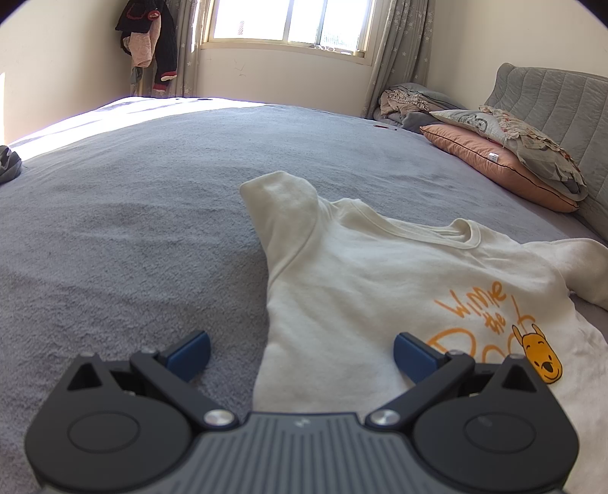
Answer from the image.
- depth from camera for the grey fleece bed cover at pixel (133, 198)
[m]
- 0.249 m
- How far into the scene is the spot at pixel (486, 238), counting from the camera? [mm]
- 272 mm
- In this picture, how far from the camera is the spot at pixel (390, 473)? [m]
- 0.042 m
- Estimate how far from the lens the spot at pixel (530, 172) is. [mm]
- 567 mm
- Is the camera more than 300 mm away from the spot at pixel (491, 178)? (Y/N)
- Y
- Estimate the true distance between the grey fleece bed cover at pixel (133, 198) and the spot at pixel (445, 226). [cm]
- 35.4 cm
